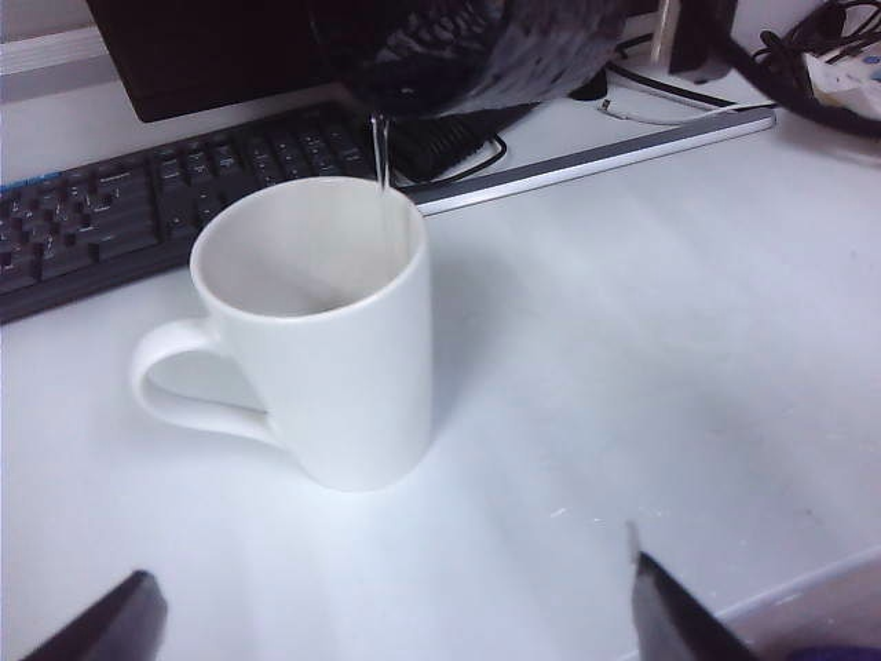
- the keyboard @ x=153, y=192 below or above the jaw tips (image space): Above.
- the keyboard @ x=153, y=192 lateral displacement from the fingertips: Left: 20cm.
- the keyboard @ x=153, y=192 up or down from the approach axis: Down.
